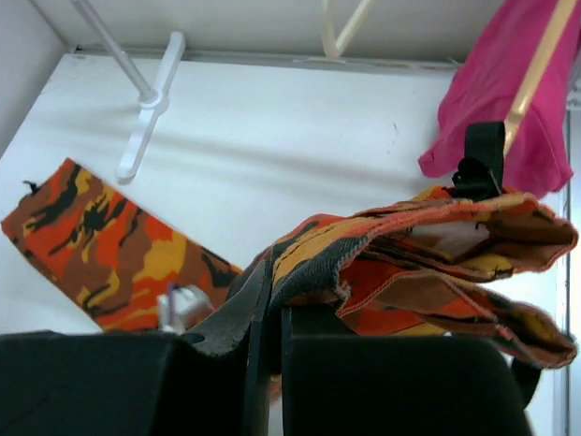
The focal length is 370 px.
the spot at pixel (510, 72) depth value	0.330 m
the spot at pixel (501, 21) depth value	0.434 m
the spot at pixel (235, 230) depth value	0.639 m
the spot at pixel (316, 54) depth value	0.781 m
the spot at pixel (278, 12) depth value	0.710 m
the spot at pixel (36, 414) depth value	0.030 m
